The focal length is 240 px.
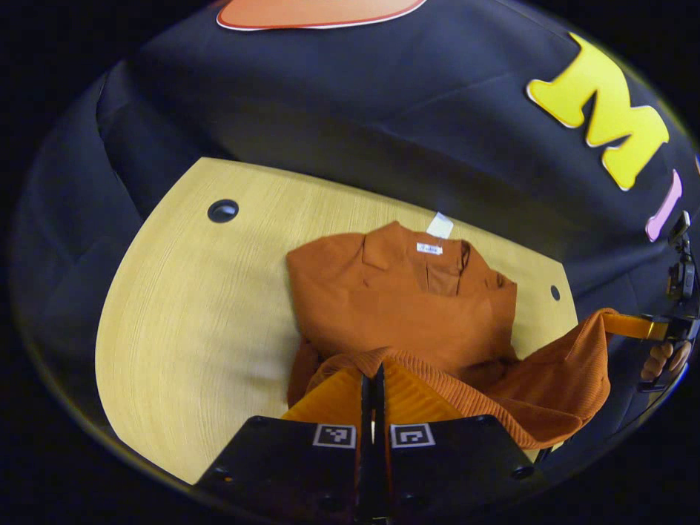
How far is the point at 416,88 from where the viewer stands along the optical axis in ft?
0.629

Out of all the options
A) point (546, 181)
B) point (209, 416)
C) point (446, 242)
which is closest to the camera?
point (209, 416)

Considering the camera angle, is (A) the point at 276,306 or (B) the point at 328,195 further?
(B) the point at 328,195

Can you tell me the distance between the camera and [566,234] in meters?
0.391

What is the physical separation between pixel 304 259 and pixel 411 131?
0.786ft

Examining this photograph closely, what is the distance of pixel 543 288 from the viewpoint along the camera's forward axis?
498 millimetres

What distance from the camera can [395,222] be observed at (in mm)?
385

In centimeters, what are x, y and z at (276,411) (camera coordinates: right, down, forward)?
(-9.5, 20.1, 22.2)

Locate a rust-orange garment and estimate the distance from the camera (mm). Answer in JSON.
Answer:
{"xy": [400, 305], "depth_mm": 318}

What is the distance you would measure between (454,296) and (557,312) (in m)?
0.457

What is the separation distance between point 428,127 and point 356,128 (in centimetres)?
9.4

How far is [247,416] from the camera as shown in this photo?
8.19 inches

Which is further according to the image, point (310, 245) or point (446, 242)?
point (446, 242)

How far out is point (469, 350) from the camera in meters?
0.311

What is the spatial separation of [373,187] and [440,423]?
1.363ft

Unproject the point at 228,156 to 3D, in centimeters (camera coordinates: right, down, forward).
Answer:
(-24.1, -22.9, 37.3)

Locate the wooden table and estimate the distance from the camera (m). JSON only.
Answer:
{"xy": [199, 305], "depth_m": 0.266}

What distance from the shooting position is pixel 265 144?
0.327 metres

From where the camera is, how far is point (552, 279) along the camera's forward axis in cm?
53.2
